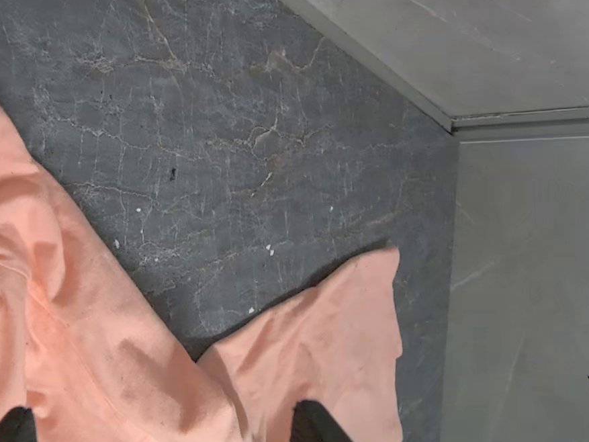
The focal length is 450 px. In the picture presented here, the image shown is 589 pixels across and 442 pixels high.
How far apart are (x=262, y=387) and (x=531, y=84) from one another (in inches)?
21.83

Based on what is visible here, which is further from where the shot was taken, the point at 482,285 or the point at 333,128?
the point at 482,285

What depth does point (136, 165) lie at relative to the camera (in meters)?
0.29

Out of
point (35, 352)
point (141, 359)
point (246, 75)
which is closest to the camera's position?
point (35, 352)

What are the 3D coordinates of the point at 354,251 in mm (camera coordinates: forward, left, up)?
(550, -59, -30)

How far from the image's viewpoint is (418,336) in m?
0.70

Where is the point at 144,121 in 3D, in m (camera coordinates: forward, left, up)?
(0.290, 0.102, 0.064)

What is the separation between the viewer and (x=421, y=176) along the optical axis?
696mm

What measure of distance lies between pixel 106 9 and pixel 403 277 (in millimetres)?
509

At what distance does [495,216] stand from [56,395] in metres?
0.75

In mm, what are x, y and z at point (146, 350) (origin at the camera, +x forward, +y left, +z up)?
(258, 87, -71)

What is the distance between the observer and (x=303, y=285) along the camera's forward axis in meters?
0.47

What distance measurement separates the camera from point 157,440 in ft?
0.86

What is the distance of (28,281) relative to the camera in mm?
212

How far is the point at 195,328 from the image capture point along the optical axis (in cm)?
34.3

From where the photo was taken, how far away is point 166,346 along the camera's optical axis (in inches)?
10.63

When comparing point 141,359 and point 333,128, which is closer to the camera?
point 141,359

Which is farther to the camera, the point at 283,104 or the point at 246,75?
the point at 283,104

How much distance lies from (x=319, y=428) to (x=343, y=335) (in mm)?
434

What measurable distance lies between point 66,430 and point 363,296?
1.205 ft

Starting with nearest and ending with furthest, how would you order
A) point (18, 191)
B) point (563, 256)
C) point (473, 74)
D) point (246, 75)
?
point (18, 191) < point (246, 75) < point (473, 74) < point (563, 256)

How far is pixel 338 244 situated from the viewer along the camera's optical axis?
20.45 inches

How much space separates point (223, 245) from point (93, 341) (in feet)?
0.48
